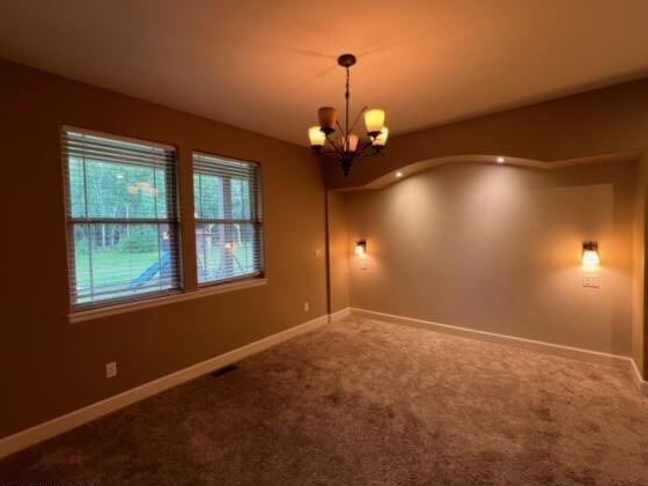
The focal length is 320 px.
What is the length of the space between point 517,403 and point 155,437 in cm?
278

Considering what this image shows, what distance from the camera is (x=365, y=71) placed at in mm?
2399

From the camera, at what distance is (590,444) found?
83.4 inches

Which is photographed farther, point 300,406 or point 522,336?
point 522,336

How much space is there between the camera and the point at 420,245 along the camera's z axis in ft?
14.4

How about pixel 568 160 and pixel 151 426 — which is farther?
pixel 568 160

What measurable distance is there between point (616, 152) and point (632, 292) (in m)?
1.34

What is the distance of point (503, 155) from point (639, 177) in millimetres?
1084

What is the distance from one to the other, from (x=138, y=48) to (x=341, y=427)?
2.91m

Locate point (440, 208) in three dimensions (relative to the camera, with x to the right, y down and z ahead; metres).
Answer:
(1.50, -0.44, 4.18)

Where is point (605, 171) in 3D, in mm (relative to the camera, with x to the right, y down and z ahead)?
(2724, -690, 3120)

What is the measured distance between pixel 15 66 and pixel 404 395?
12.4 feet

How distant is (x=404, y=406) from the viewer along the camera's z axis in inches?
103

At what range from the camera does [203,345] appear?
10.9 ft

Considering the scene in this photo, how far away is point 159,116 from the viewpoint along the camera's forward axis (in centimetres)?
294

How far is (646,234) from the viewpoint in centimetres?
260

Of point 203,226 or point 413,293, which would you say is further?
point 413,293

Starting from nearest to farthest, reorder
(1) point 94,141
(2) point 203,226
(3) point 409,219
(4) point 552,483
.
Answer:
1. (4) point 552,483
2. (1) point 94,141
3. (2) point 203,226
4. (3) point 409,219

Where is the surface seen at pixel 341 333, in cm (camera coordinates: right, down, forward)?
(24, 122, 439)

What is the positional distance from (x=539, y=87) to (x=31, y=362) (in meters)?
4.47

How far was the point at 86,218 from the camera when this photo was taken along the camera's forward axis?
2.56 m

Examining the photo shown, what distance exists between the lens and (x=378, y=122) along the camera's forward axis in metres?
2.14

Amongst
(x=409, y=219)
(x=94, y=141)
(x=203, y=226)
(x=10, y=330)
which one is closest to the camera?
(x=10, y=330)
